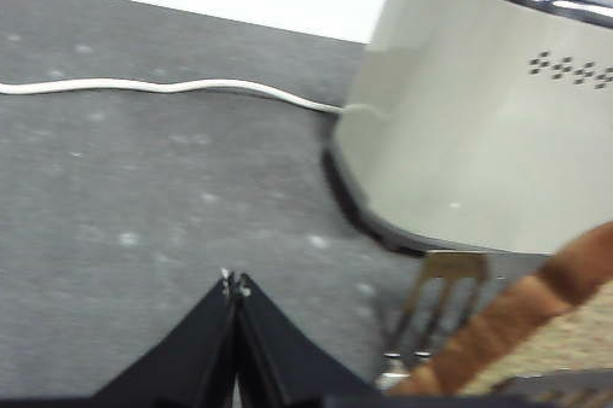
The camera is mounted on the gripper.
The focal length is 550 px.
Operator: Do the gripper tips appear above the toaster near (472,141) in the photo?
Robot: no
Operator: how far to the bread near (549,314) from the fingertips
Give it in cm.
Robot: 9.2
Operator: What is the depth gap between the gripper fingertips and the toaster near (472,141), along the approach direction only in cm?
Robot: 19.0
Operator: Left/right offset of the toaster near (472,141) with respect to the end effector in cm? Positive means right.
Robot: 13.6
